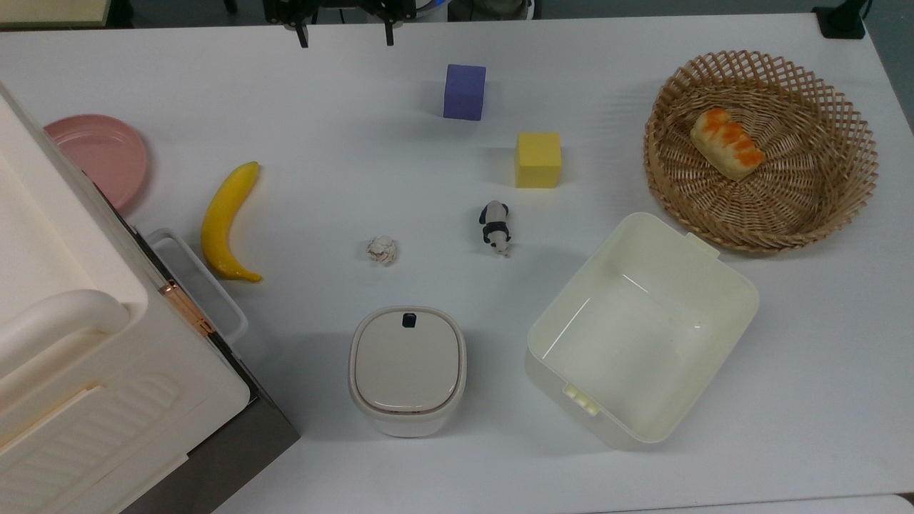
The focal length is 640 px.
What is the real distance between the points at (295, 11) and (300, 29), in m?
0.030
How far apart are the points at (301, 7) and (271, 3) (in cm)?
2.9
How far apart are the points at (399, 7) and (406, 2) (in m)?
0.019
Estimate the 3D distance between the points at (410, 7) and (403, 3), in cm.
0.9
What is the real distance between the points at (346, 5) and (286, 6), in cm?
6.6
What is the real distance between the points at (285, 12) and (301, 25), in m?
0.025
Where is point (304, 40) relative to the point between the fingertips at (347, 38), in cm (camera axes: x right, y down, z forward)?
-4.3, 0.8, -1.7
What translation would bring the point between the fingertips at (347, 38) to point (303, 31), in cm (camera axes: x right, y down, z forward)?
-4.3, -0.1, -1.9
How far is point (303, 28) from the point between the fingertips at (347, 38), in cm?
4.7
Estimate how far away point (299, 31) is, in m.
0.669
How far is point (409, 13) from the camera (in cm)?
65.1
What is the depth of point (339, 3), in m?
0.633
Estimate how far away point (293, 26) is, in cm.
66.8
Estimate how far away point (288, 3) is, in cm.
65.3
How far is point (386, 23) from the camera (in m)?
0.666
